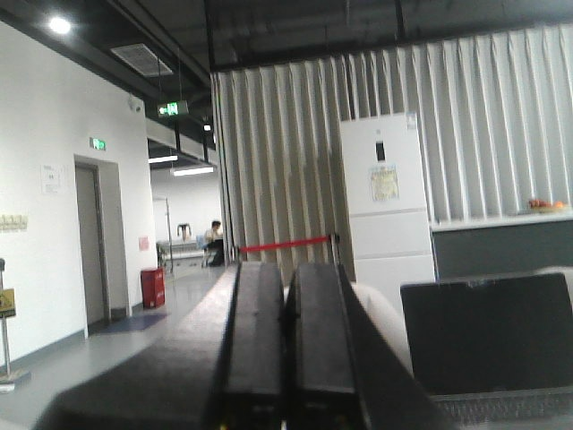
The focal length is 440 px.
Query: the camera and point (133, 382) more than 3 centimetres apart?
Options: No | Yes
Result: Yes
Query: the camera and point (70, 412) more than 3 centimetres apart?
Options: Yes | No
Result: Yes
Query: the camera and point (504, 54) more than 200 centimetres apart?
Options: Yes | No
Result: Yes
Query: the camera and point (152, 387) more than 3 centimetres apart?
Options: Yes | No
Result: Yes
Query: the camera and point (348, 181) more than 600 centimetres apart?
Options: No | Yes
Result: No
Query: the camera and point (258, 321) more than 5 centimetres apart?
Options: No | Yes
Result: Yes
